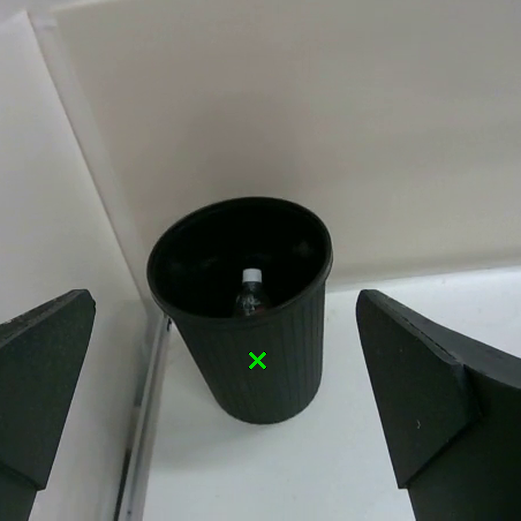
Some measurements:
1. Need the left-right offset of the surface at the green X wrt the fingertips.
right 1.8 cm
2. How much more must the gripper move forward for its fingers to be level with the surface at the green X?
16.0 cm
